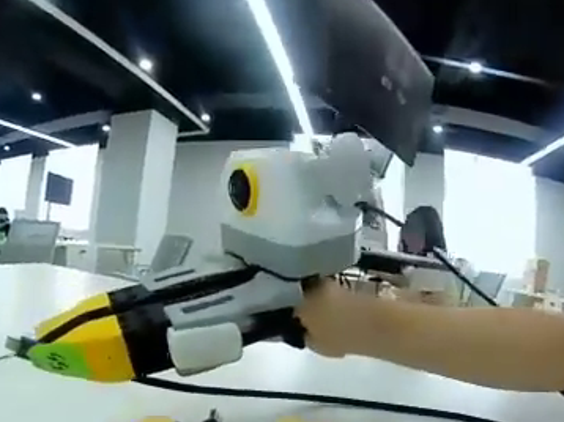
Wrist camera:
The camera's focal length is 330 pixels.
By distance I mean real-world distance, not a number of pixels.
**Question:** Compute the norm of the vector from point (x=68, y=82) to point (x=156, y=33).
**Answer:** 1.5 m.

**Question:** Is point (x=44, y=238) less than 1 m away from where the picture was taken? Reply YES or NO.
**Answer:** NO.

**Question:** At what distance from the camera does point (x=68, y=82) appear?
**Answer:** 3.2 m.

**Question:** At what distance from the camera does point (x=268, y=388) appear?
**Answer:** 0.3 m.

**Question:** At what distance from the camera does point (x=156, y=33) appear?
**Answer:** 2.7 m.

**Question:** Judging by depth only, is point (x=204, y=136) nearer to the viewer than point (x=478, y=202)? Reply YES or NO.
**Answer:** NO.

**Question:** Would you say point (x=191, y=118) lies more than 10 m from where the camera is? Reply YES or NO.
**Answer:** NO.

